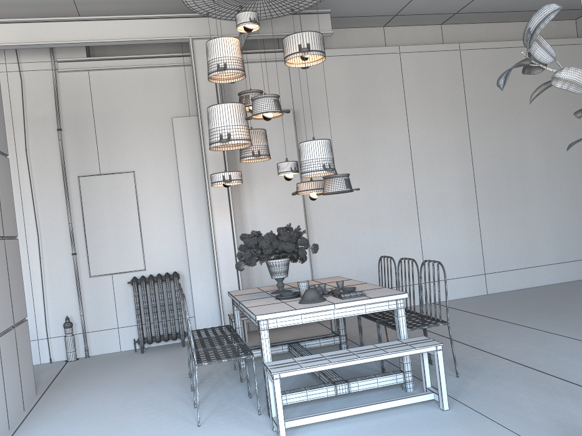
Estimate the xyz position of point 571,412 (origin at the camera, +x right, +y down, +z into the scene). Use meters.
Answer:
(1.85, 1.28, 3.65)

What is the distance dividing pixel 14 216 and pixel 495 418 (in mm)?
4691

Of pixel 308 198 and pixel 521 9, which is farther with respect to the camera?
pixel 521 9

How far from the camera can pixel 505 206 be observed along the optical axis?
339 inches

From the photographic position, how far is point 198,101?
6947mm

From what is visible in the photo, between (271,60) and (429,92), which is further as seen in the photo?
(429,92)

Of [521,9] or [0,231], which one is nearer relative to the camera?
[0,231]

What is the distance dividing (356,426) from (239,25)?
3306mm

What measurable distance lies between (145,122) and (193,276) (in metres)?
2.17

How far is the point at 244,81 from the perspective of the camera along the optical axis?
7721 millimetres

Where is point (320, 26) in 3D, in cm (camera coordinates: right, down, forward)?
(39, -253, 733)

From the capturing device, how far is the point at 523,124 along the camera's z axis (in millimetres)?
8707

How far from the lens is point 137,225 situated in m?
7.32

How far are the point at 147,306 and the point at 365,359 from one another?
398cm

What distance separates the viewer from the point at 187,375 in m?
5.63

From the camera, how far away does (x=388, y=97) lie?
26.9 feet

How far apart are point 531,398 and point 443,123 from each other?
523 cm

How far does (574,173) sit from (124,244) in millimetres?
7000

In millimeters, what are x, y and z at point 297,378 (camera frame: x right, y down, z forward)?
(63, 1492, 5114)

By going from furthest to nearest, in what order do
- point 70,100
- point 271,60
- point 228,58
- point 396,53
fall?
point 396,53 → point 271,60 → point 70,100 → point 228,58

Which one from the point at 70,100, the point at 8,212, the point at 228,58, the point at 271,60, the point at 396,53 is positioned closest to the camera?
the point at 228,58

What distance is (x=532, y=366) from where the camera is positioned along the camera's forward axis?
15.5 ft

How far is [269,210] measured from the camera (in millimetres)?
7571
